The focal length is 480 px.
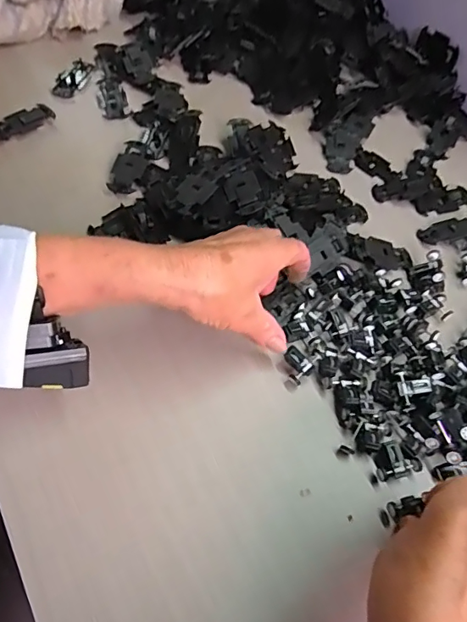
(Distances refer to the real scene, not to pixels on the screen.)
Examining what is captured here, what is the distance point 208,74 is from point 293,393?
0.40m

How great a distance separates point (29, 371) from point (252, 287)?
154 millimetres

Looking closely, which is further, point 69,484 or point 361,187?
point 361,187

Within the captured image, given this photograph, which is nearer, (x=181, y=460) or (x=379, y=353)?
(x=181, y=460)

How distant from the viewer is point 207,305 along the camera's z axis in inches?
12.14

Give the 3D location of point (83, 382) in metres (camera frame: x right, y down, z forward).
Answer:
(-0.099, 0.049, 0.304)

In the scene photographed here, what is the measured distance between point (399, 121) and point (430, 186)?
0.11m

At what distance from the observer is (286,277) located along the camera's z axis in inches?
16.66

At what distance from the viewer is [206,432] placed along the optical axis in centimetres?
33.4

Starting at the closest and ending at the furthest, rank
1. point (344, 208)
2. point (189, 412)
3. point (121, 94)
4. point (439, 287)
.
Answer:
1. point (189, 412)
2. point (439, 287)
3. point (344, 208)
4. point (121, 94)

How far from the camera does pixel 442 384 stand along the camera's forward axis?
1.232ft

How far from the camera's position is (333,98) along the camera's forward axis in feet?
1.93

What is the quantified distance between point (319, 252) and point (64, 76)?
344mm

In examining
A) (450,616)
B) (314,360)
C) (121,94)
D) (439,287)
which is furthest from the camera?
(121,94)

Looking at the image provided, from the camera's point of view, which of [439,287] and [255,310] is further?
[439,287]

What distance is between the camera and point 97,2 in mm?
597

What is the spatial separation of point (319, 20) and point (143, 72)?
7.91 inches

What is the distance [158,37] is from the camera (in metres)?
0.60

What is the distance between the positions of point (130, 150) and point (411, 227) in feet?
0.93

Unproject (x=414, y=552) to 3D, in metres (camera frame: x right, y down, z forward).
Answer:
(0.093, 0.124, 0.231)

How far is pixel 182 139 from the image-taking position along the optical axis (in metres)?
0.50

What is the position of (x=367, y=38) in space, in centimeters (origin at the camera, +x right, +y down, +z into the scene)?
(14.8, -29.8, 61.3)

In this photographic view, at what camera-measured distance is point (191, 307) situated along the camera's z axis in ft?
1.01
